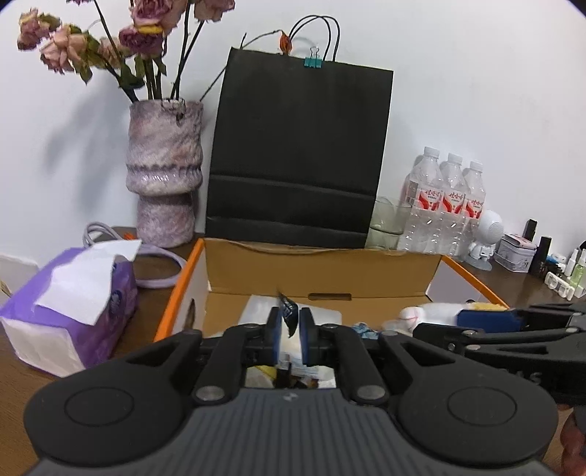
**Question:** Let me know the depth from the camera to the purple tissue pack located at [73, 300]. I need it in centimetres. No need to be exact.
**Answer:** 16

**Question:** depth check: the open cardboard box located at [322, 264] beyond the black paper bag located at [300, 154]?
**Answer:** Nope.

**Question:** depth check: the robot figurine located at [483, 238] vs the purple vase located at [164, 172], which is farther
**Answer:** robot figurine

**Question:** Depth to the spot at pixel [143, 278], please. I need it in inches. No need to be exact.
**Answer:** 13

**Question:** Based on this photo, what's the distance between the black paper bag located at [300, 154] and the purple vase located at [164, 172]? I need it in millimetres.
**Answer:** 206

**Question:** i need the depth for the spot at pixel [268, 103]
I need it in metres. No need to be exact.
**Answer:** 0.36

